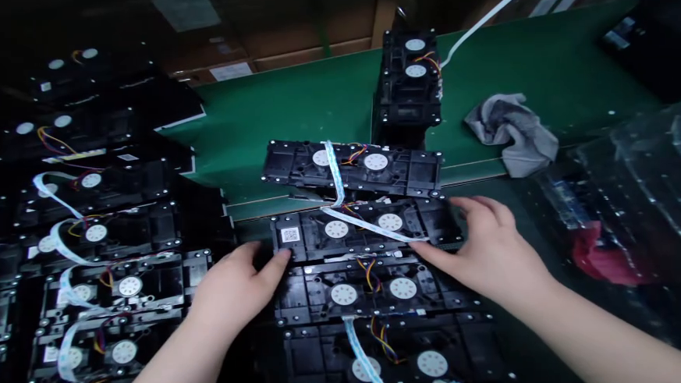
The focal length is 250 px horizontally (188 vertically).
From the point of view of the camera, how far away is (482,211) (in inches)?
9.65

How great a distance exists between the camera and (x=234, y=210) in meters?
0.45

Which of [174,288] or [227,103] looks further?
[227,103]

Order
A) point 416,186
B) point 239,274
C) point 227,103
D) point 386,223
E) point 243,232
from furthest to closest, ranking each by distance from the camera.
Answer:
1. point 227,103
2. point 243,232
3. point 416,186
4. point 386,223
5. point 239,274

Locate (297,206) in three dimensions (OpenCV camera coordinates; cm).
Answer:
(-8.0, 3.6, 44.9)

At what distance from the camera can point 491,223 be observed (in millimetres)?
233

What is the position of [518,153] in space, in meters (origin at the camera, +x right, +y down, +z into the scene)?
(0.294, -0.082, 0.445)

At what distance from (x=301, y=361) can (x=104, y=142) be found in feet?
1.46

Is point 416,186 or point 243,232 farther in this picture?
point 243,232

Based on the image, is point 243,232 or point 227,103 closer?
point 243,232

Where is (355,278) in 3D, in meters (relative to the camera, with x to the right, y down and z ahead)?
(0.015, 0.118, 0.249)

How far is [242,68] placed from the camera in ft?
2.10

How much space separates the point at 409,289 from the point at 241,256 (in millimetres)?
167

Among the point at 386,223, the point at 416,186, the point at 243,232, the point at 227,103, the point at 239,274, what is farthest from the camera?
the point at 227,103

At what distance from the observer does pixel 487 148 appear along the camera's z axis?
47.5 cm

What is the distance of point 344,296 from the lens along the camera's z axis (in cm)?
22.7

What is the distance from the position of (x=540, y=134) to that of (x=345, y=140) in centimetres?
32.0

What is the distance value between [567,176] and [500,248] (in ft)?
0.95

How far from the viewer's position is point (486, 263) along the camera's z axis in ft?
0.70

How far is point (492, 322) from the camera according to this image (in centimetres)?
25.3

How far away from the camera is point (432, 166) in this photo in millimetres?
297

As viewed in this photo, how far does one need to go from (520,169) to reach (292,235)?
0.41 m

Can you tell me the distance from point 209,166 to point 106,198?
20.8 centimetres
